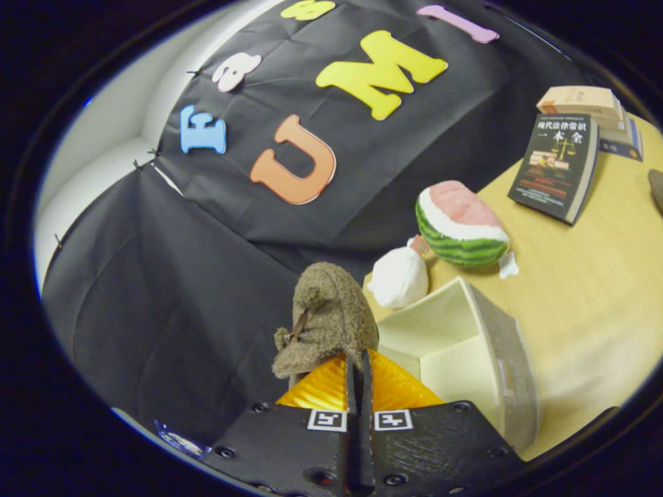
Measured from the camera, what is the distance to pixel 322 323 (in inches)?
5.81

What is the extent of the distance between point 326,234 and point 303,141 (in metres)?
0.424

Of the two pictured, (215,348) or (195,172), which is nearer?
(215,348)

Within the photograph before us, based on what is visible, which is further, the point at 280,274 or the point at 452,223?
the point at 280,274

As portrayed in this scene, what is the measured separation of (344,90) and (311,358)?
788 millimetres

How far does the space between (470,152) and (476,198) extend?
33.2cm

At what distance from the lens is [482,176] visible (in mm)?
566

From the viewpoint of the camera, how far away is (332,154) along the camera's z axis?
699mm

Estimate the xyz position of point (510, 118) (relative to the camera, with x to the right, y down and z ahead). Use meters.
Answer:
(0.535, -0.492, 0.401)

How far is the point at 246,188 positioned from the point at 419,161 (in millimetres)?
698

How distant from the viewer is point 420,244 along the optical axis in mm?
489

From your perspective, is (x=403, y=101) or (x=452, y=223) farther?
(x=403, y=101)

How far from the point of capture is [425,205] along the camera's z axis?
16.50 inches

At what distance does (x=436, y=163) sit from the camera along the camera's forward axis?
596 mm

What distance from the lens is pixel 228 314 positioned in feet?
2.618

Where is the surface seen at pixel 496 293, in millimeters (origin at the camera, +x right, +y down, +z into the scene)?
(288, 92, 306)

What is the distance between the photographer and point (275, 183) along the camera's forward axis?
0.833m

